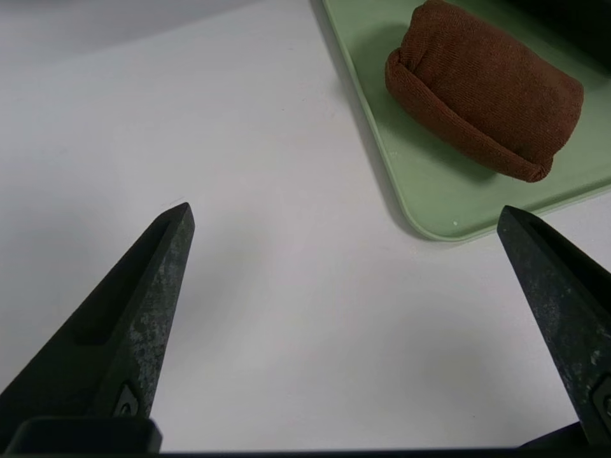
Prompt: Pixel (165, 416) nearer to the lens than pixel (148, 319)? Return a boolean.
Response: False

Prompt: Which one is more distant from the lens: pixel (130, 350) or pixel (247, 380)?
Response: pixel (247, 380)

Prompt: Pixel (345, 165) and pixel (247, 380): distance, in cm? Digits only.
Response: 16.3

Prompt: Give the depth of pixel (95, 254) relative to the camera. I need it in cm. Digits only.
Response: 28.6

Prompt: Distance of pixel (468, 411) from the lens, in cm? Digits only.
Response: 26.8

